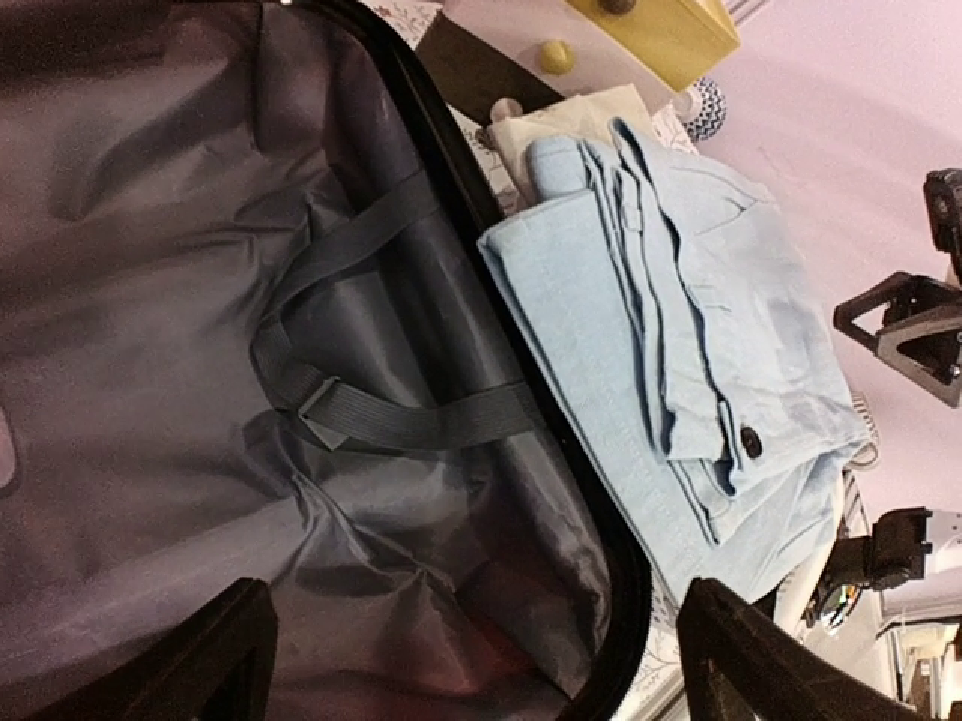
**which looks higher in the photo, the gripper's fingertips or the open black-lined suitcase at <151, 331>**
the open black-lined suitcase at <151, 331>

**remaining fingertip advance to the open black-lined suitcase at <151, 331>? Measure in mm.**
144 millimeters

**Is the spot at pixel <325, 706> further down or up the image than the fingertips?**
down

